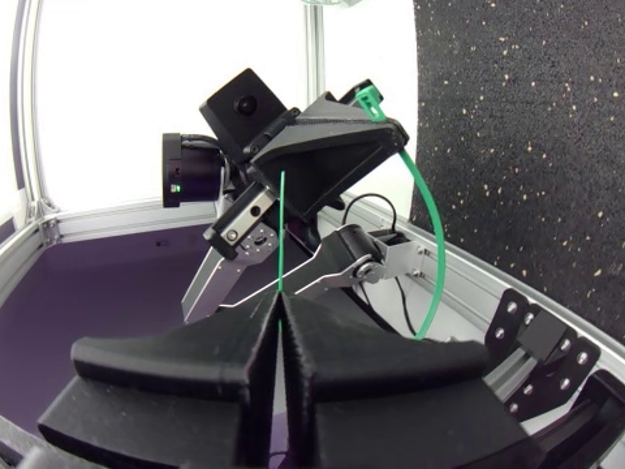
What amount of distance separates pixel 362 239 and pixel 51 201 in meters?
0.730

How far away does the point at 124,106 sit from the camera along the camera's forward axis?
0.540 m

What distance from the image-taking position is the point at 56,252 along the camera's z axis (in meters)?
2.134

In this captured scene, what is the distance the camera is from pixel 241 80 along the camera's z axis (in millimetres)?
179

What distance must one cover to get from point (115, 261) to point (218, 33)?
8.698ft

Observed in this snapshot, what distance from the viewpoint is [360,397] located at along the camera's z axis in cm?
4.0

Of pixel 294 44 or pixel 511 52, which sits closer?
pixel 511 52

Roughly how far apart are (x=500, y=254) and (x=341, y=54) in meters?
0.543

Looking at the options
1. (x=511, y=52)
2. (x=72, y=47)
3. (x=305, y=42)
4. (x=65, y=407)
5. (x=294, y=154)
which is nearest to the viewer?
(x=65, y=407)

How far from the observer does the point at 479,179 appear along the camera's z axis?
1.139 ft

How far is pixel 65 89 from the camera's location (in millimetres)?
451

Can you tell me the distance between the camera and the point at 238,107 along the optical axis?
181 mm

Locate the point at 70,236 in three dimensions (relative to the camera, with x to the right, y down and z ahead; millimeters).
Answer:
(-585, 13, 547)

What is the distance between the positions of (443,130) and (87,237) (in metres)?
0.774

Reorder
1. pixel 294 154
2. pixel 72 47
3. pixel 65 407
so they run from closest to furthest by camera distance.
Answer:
1. pixel 65 407
2. pixel 294 154
3. pixel 72 47

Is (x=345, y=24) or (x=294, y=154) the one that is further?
(x=345, y=24)

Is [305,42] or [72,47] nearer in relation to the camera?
[72,47]

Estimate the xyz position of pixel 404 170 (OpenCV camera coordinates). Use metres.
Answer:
(0.163, -0.111, 0.496)

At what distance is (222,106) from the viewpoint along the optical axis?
17.8 centimetres

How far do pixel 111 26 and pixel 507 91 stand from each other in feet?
2.612

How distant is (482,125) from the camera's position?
0.323 m

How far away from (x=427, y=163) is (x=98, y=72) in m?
0.727

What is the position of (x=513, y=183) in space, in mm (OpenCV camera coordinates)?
(250, -59, 300)
